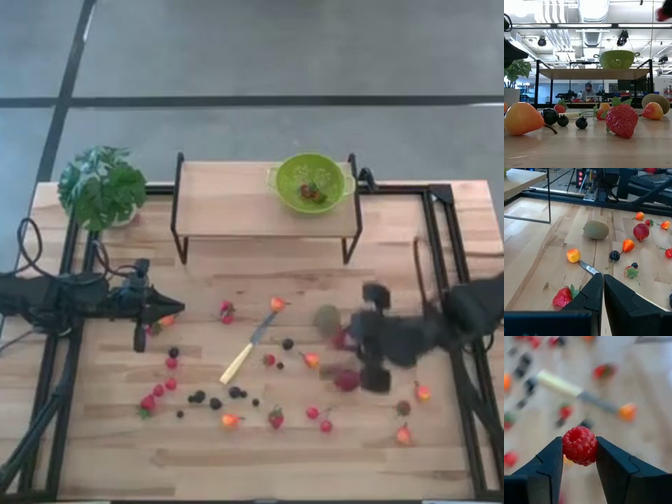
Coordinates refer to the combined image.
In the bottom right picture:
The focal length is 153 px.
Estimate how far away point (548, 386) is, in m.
0.359
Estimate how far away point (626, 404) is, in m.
0.346
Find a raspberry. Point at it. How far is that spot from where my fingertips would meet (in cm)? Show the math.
Where the fingertips would meet: at (582, 445), depth ~ 10.9 cm
Raspberry: at (579, 445), depth ~ 9.5 cm
Ahead = object depth - fingertip depth = 9.5 - 10.9 = -1.4 cm
Right of the fingertips ~ -0.3 cm
Down from the fingertips ~ -0.3 cm
Straight-line distance = sqrt(ahead**2 + right**2 + down**2) = sqrt((-1.4)**2 + (-0.3)**2 + (-0.3)**2) = 1.5 cm
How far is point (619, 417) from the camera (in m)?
0.331
